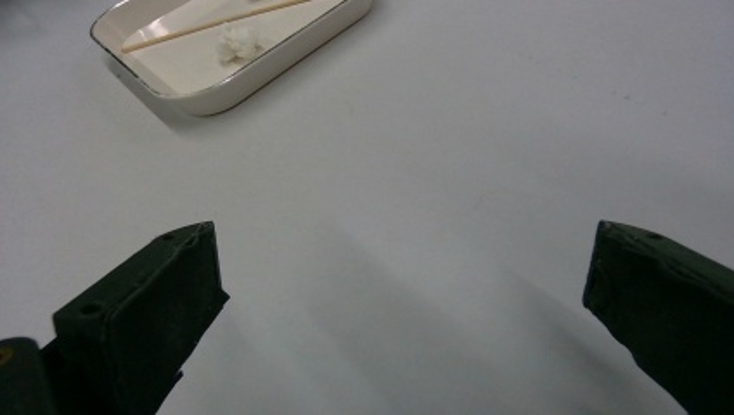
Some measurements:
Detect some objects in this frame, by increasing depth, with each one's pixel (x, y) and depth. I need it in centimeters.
1. white cotton ball: [234, 42], 20.5 cm
2. white enamel tray: [187, 73], 22.0 cm

